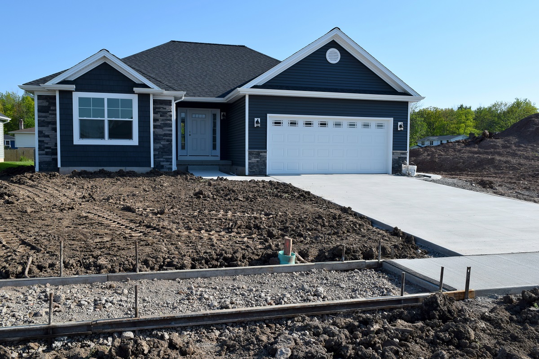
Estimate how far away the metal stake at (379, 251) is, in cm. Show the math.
Endpoints: (380, 239), (378, 263)
True size ~ 29.7 cm
Size in the image = sqrt((380 - 378)**2 + (263 - 239)**2) = 24 px
Focal length ~ 420 px
Distance from the camera = focal length * true size / size in the image = 420 * 29.7 / 24 = 519.8 cm
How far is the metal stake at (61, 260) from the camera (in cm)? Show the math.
Endpoints: (61, 240), (61, 277)
True size ~ 38.8 cm
Size in the image = 277 - 240 = 37 px
Distance from the camera = focal length * true size / size in the image = 420 * 38.8 / 37 = 440.4 cm
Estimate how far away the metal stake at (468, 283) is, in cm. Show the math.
Endpoints: (468, 266), (466, 300)
True size ~ 33.7 cm
Size in the image = sqrt((468 - 466)**2 + (300 - 266)**2) = 34 px
Distance from the camera = focal length * true size / size in the image = 420 * 33.7 / 34 = 416.3 cm
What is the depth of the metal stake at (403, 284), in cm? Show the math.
Endpoints: (403, 272), (402, 296)
True size ~ 23.0 cm
Size in the image = sqrt((403 - 402)**2 + (296 - 272)**2) = 24 px
Distance from the camera = focal length * true size / size in the image = 420 * 23.0 / 24 = 402.5 cm
